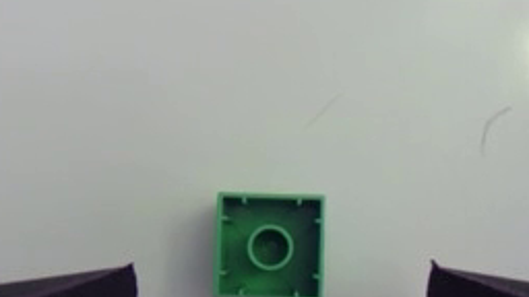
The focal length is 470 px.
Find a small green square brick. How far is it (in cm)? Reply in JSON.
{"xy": [269, 223], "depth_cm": 14.0}
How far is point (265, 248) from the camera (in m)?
0.138
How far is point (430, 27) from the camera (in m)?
0.169
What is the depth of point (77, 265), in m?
0.154
